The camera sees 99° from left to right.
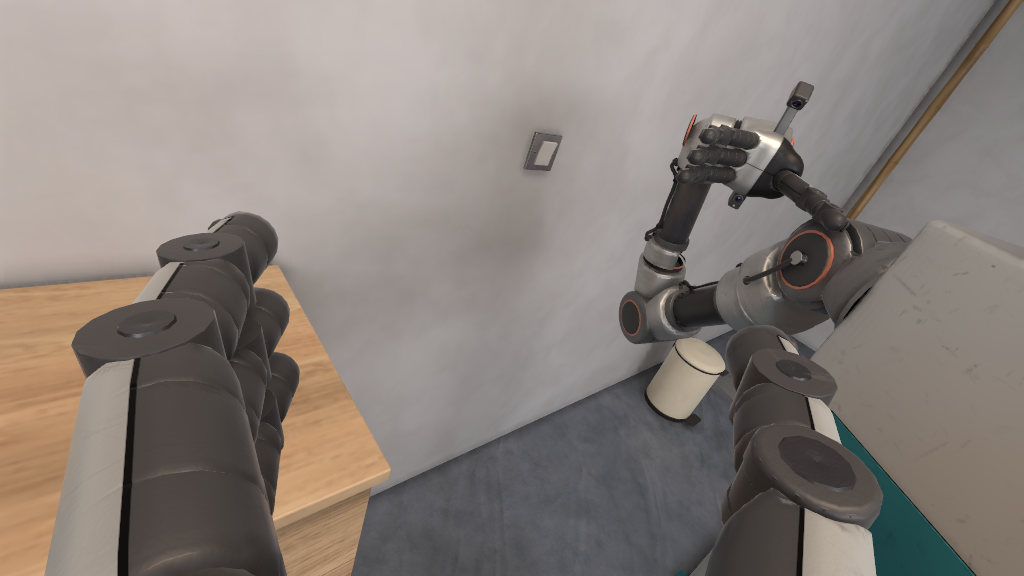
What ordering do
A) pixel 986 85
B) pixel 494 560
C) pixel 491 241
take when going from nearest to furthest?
1. pixel 491 241
2. pixel 494 560
3. pixel 986 85

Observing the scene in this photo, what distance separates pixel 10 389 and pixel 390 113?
587mm

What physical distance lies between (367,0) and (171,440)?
74.1 centimetres

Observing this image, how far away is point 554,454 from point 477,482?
0.371 m

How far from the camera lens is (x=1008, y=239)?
2.629m

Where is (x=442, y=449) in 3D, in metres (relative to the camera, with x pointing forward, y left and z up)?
(1.574, 0.248, -0.575)

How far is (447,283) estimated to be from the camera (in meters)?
1.082

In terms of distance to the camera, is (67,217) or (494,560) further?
(494,560)

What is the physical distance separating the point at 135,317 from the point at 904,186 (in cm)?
398.0

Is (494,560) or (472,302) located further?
(494,560)

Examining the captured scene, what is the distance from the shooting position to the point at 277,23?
0.583 m

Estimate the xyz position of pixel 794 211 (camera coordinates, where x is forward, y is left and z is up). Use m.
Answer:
(2.529, -1.617, 0.438)

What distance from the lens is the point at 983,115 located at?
8.657ft

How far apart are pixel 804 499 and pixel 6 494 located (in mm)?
605

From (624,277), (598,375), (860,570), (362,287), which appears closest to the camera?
(860,570)

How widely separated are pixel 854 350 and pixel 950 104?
3.566 metres

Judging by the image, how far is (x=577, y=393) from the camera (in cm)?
208.4

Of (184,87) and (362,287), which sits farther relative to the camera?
(362,287)

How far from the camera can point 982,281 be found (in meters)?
0.314

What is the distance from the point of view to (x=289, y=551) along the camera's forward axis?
510 millimetres

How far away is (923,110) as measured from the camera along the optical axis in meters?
2.826

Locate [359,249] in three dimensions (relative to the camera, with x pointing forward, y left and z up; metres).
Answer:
(0.867, 0.299, 0.076)

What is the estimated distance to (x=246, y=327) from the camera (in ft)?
0.361
